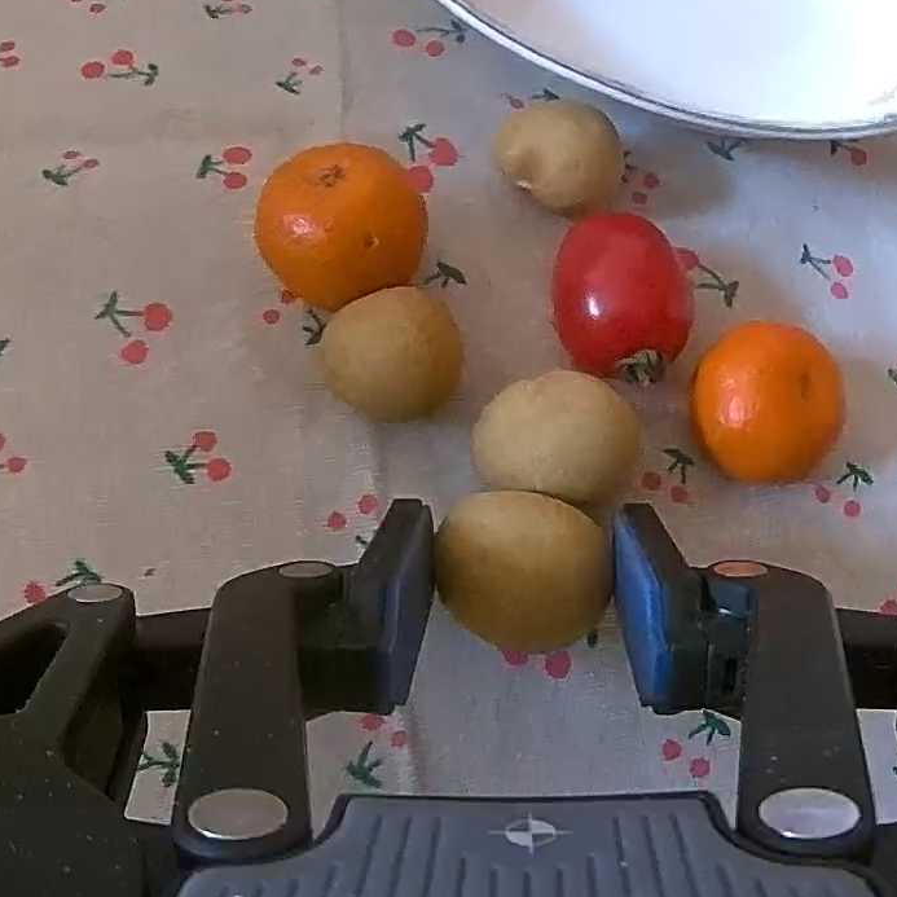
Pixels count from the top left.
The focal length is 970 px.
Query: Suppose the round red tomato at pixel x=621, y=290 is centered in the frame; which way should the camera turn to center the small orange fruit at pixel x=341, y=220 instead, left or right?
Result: Left.
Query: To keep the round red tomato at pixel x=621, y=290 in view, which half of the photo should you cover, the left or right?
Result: Left.
